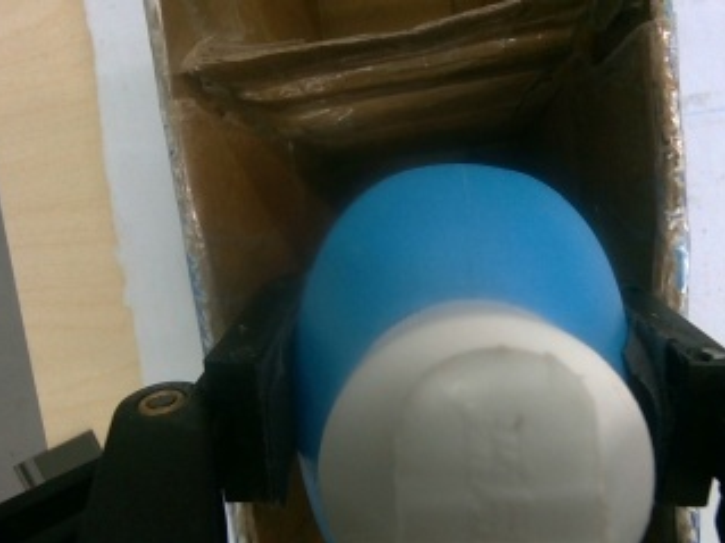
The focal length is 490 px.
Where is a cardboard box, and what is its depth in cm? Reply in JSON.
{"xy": [326, 94], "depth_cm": 14.5}
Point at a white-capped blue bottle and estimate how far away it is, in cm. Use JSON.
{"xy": [473, 435], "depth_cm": 5.3}
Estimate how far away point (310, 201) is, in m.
0.18
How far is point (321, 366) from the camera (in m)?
0.08
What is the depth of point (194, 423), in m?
0.06
